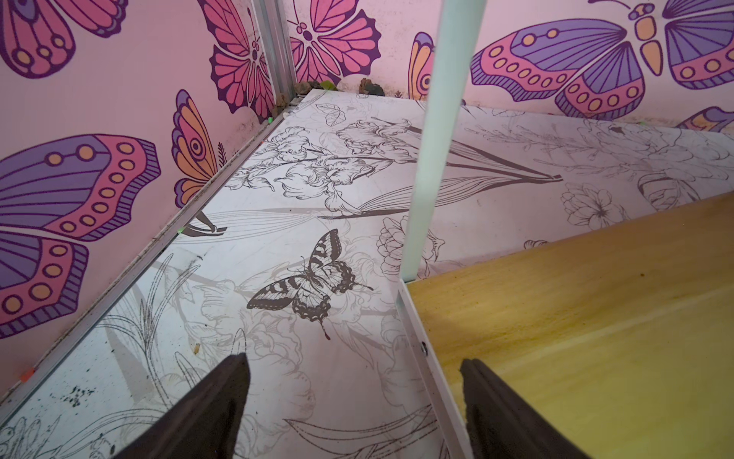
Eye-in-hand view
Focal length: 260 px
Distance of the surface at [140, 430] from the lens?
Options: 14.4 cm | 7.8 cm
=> 14.4 cm
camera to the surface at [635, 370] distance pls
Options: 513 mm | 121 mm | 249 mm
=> 121 mm
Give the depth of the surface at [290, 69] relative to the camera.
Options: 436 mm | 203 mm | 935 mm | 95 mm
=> 436 mm
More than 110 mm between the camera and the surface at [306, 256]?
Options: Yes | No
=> Yes
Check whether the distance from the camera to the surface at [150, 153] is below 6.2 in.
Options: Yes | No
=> No
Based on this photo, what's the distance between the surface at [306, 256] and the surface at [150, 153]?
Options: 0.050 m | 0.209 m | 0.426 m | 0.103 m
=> 0.209 m
